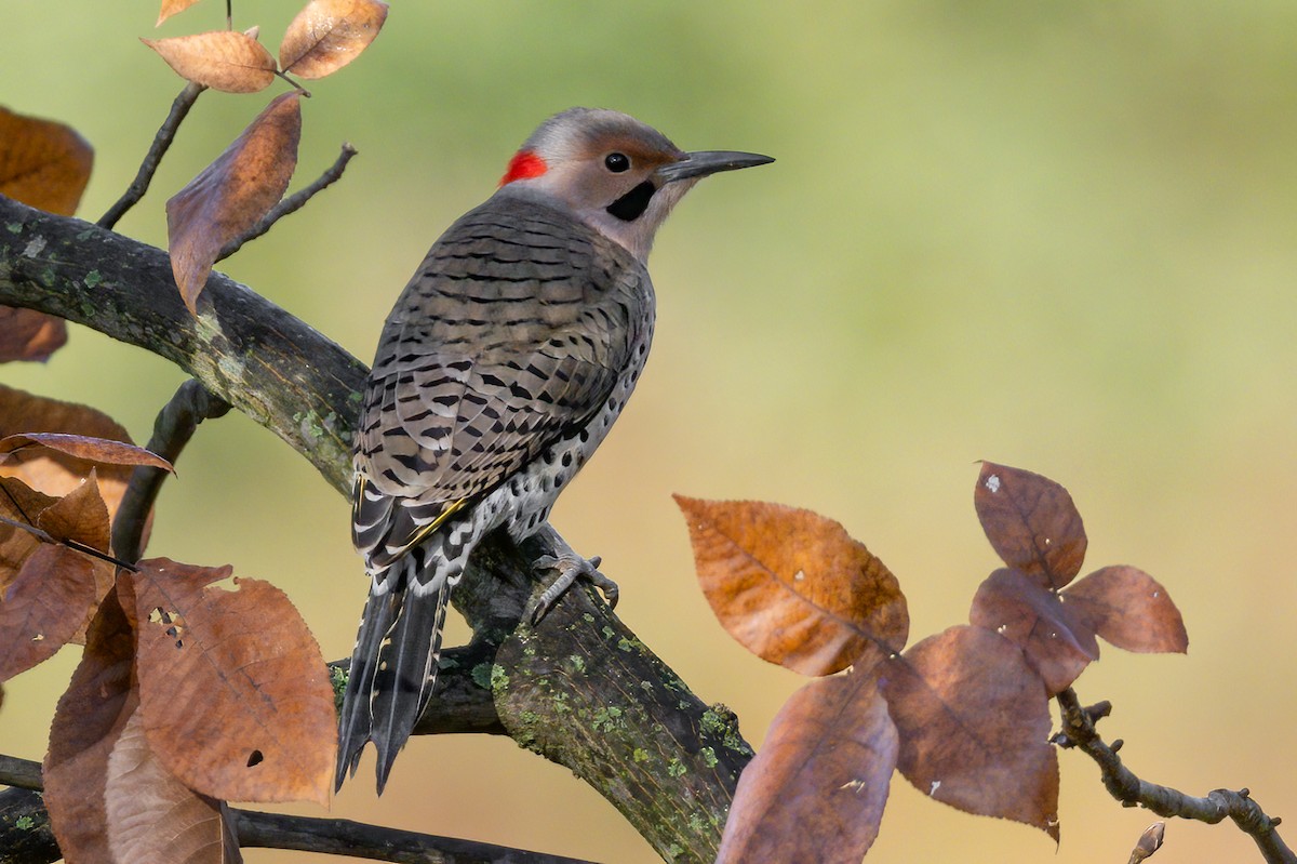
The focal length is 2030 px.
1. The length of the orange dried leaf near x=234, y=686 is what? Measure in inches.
3.5 inches or so.
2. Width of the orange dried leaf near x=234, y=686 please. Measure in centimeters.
6.0 centimeters wide.
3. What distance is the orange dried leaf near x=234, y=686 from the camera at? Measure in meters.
Around 0.635 meters.
